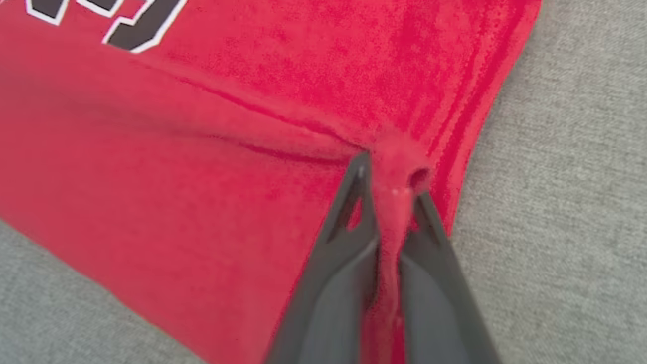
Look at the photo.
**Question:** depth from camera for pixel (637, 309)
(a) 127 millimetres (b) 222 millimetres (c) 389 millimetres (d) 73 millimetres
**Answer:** (a) 127 millimetres

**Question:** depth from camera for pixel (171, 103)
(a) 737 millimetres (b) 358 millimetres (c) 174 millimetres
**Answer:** (c) 174 millimetres

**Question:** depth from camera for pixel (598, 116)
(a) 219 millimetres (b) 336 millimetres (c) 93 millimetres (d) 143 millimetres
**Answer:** (d) 143 millimetres

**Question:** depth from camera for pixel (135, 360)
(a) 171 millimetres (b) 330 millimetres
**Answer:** (a) 171 millimetres

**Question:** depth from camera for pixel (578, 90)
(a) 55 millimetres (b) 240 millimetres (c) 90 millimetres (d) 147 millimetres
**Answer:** (d) 147 millimetres

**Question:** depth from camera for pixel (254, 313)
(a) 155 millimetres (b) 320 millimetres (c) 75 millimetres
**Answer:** (a) 155 millimetres

